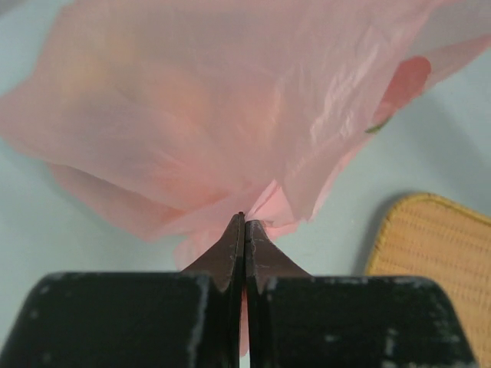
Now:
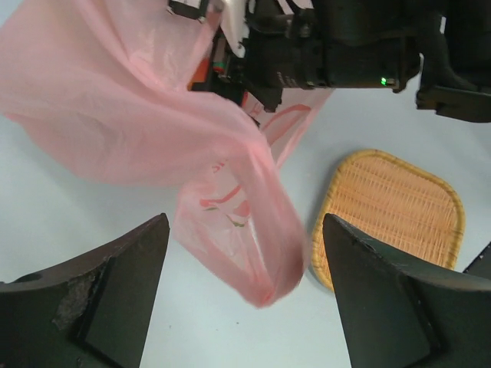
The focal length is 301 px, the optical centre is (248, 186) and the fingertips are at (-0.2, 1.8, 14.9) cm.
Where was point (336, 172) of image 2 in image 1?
[384, 221]
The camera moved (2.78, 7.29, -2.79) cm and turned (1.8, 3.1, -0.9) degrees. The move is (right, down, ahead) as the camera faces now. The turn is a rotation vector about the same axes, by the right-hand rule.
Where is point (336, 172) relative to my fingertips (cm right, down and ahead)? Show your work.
Same point in image 1: (384, 221)
Lens distortion: small
Without the rotation = (384, 221) rotated by (-1.8, -3.1, 0.9) degrees = (365, 232)
Shift in y = 232 − 172 = 60 px
Pixels from centre = 232 − 186 = 46 px
Depth = (focal length × move down − pixels from centre × move ahead) ÷ shift = (301 × 7.29 − 46 × (-2.79)) ÷ 60 = (2194.29 − (-128.34)) ÷ 60 = 2322.63 ÷ 60 = 38.7 cm
Right of the camera = (x − centre x) × depth ÷ focal length = (336 − 248) × 38.7 ÷ 301 = 11.3 cm
Down from the camera = (y − centre y) × depth ÷ focal length = (172 − 186) × 38.7 ÷ 301 = -1.8 cm
From the fingertips = (right, down, depth) − fingertips = (11.3, -1.8, 38.7) − (-0.2, 1.8, 14.9) = (11.5, -3.6, 23.8) cm
Between the fingers? no
